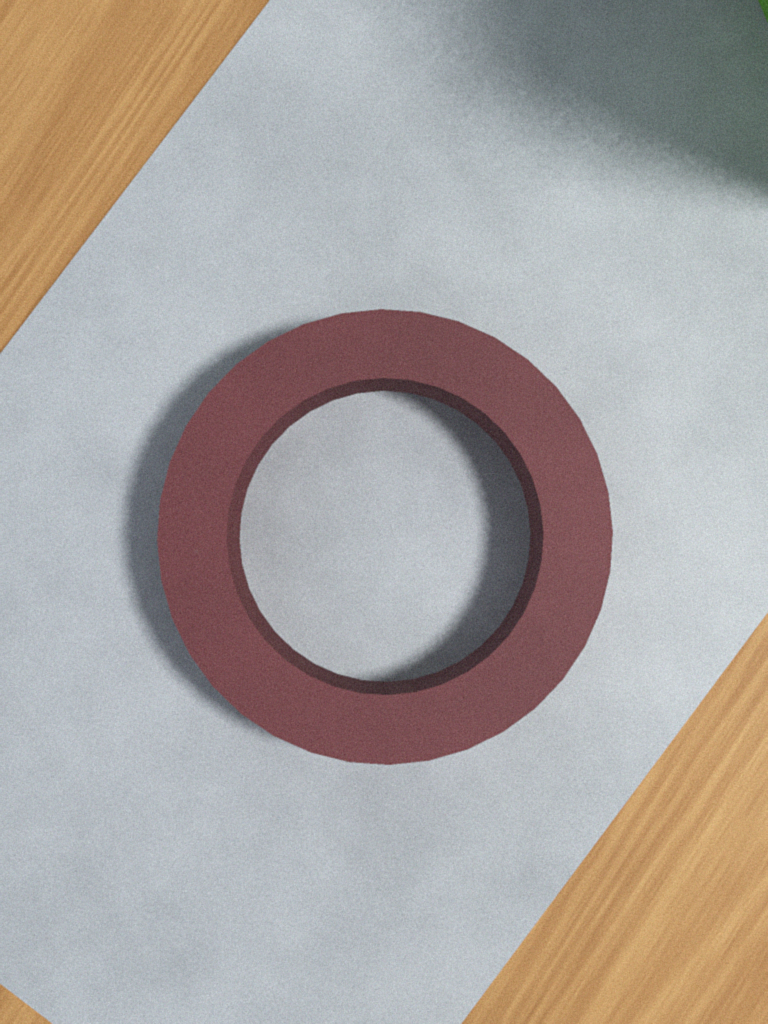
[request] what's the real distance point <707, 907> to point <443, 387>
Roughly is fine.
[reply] about 15 cm
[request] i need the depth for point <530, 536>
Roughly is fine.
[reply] about 29 cm
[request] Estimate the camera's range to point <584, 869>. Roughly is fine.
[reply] about 29 cm
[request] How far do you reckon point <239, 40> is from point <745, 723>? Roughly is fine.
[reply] about 22 cm
